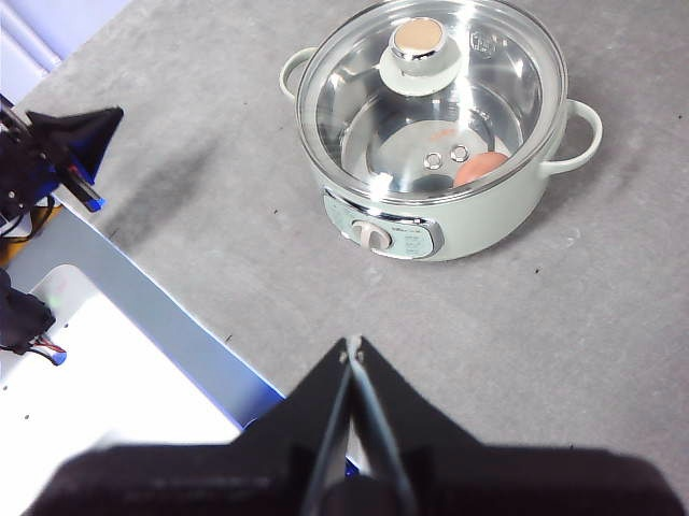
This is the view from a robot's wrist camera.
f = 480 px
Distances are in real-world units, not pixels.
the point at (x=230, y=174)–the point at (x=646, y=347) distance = 48.8 centimetres
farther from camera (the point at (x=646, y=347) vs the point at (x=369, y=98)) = the point at (x=369, y=98)
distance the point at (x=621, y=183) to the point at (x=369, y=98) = 27.9 centimetres
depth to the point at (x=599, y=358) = 44.4 centimetres
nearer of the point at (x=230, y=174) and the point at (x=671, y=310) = the point at (x=671, y=310)
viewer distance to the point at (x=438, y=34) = 38.5 centimetres
